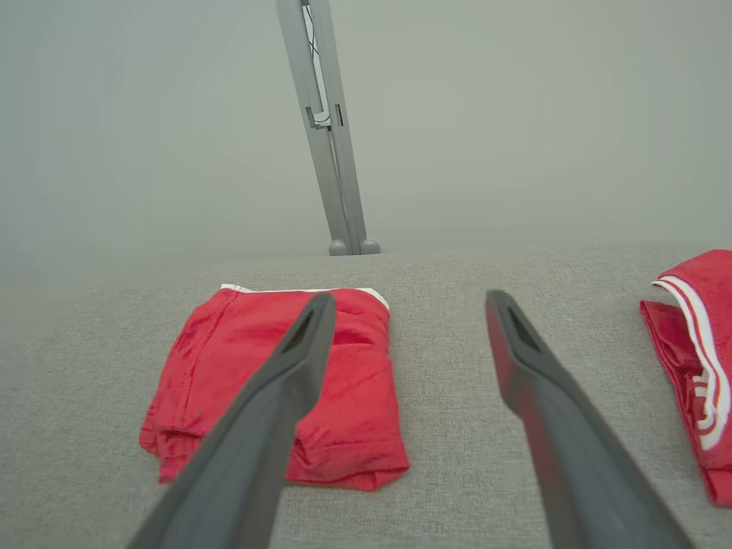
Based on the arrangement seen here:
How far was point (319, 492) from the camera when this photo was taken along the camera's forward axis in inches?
9.03

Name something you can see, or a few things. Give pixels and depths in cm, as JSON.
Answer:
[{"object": "folded garment", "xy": [358, 381], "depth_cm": 25.2}]

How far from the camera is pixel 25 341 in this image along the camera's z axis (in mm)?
415

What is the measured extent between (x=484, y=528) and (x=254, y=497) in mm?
189

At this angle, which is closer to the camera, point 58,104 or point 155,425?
point 155,425

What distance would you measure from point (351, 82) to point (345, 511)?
2.025 ft

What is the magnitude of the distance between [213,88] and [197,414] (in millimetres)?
622

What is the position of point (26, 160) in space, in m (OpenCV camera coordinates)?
(-0.717, -0.241, 0.819)

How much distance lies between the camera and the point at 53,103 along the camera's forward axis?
738 millimetres

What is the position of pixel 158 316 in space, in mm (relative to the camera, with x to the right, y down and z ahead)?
(-219, 45, 414)

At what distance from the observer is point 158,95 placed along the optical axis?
697mm

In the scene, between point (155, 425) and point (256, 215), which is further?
point (256, 215)

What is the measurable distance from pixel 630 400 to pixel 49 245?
117.8 cm

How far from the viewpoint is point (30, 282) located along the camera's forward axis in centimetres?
55.9

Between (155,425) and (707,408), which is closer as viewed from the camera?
(707,408)

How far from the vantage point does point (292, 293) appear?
337 millimetres

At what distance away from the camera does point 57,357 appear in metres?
0.379

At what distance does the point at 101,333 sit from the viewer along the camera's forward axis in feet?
1.320
